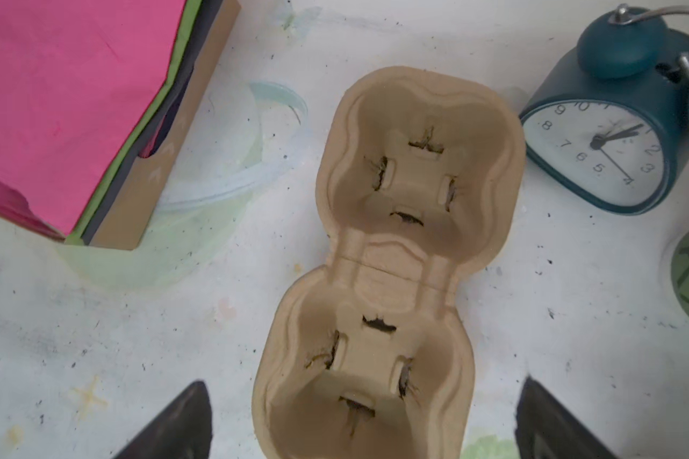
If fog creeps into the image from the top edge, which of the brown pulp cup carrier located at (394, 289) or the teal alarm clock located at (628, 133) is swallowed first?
the teal alarm clock

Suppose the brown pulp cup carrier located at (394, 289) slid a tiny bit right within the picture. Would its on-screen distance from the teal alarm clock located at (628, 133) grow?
no

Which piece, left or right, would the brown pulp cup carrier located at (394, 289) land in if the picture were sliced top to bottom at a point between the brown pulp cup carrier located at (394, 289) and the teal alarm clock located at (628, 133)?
left

